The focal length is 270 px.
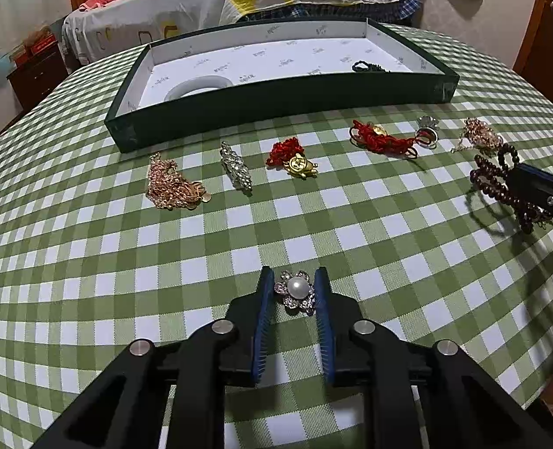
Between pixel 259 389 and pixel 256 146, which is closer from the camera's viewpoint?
pixel 259 389

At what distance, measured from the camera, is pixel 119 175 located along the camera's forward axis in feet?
0.606

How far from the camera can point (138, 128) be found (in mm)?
183

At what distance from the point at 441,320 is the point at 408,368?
0.246ft

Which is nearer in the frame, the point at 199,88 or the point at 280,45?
the point at 199,88

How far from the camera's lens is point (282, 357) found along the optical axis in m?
0.113

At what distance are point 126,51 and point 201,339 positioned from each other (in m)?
0.635

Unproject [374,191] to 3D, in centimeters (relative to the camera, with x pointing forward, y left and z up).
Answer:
(16.3, -6.2, 2.1)

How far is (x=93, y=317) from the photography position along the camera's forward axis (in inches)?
4.83

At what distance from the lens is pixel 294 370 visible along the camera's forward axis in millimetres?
109

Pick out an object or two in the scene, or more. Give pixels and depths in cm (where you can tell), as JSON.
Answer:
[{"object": "green tray", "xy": [277, 95], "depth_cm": 19.2}, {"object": "small pearl brooch", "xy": [296, 291], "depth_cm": 12.3}, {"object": "red cord bracelet", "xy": [383, 139]}, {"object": "white bangle", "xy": [198, 86]}, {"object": "gold chain", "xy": [172, 185]}, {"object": "silver clip", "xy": [236, 167], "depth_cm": 17.1}]

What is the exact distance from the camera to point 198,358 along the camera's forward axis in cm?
6.8

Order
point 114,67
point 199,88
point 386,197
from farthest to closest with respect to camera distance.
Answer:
1. point 114,67
2. point 199,88
3. point 386,197

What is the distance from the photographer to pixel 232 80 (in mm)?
254

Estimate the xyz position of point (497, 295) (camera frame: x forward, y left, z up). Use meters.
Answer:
(0.116, -0.128, -0.045)

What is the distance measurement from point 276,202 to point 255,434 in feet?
0.417

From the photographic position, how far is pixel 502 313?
0.109m

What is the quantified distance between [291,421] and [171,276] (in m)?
0.095
